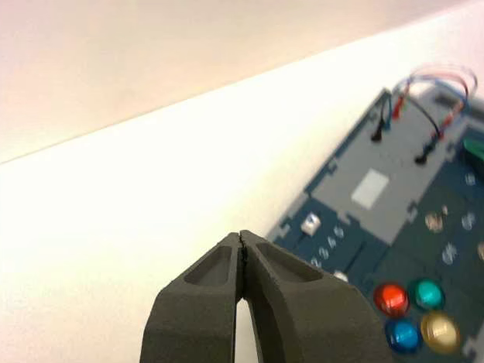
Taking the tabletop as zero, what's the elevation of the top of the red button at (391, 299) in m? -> 0.094
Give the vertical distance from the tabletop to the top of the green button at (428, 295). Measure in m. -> 0.096
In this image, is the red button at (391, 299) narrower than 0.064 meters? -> yes
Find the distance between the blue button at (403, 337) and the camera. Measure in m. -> 0.299
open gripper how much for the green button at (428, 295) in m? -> 0.024
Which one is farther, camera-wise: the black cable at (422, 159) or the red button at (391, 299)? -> black cable
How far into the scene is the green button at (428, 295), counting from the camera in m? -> 0.312
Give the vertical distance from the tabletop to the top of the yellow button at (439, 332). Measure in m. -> 0.095
